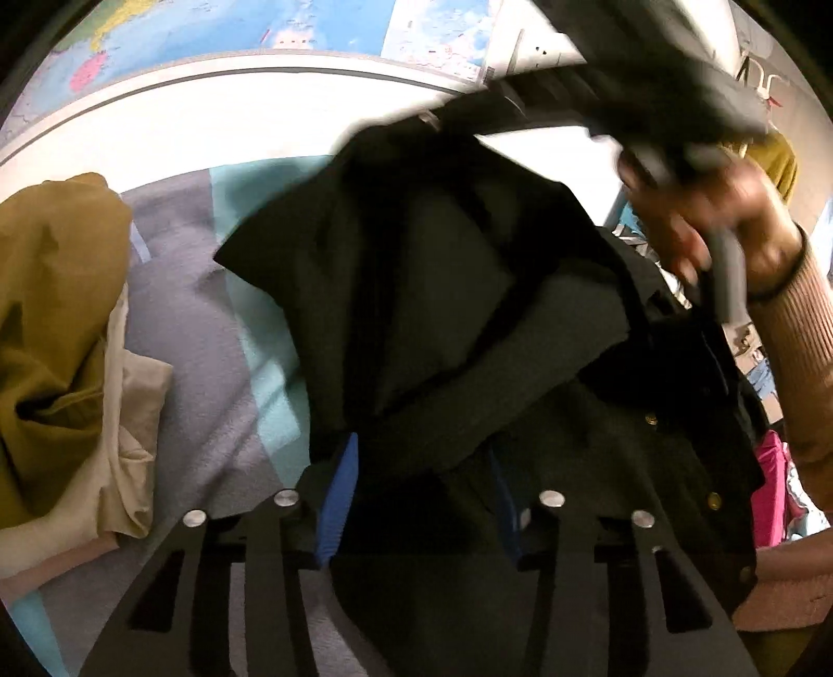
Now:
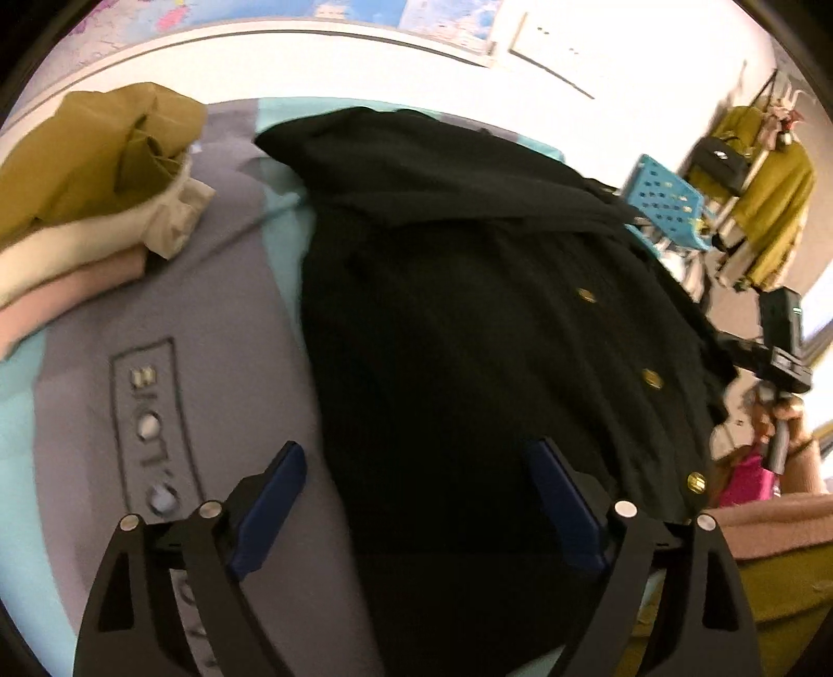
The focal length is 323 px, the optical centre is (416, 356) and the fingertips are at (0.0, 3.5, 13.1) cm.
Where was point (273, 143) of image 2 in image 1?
[236, 265]
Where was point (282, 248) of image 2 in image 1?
[289, 462]
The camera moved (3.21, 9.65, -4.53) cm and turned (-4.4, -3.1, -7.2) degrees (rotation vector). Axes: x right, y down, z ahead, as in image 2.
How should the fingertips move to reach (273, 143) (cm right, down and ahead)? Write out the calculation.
Same point in image 1: (236, 265)
Lens distortion: too large to triangulate
Depth ≈ 19.5 cm
Right of the camera ≈ -11.3 cm
Down from the camera ≈ -16.8 cm
Offset = (right, down, depth) − fingertips = (-11.3, -16.8, 19.5) − (0.0, 3.5, 13.1) = (-11.3, -20.3, 6.4) cm
Between the fingers? no
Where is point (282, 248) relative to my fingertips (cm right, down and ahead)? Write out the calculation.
Same point in image 1: (289, 462)
Lens distortion: too large to triangulate
Depth ≈ 18.0 cm
Right of the camera ≈ -8.3 cm
Down from the camera ≈ -6.8 cm
Offset = (right, down, depth) − fingertips = (-8.3, -6.8, 18.0) − (0.0, 3.5, 13.1) = (-8.3, -10.3, 4.9) cm
Between the fingers? no
